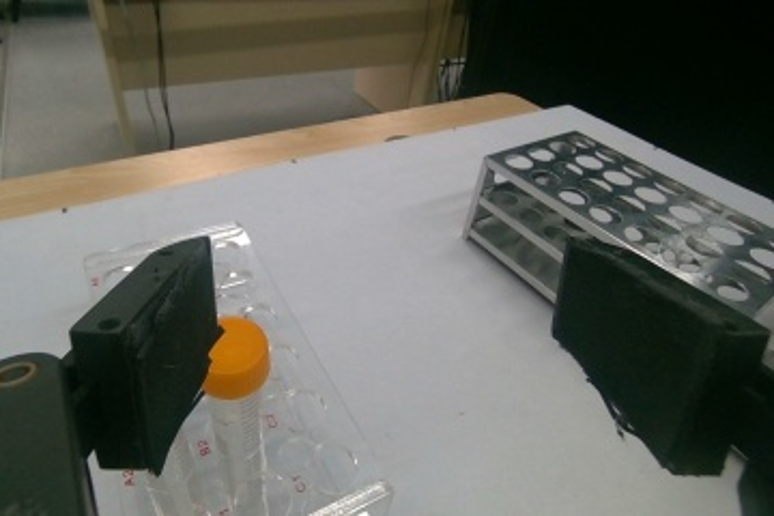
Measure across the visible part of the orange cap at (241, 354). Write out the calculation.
Real size ≈ 2.1 cm
Edges: (232, 399), (248, 321)
Apparent size = sqrt((248 - 232)^2 + (399 - 321)^2) = 80 px
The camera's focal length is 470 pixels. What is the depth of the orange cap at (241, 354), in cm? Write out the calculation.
Distance = focal length * real size / apparent size = 470 * 2.1 / 80 = 12.3 cm
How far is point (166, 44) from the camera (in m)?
1.37
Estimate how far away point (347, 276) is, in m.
0.33
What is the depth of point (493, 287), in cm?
33.1
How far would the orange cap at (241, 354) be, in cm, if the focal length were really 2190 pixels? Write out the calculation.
Distance = focal length * real size / apparent size = 2190 * 2.1 / 80 = 57.5 cm
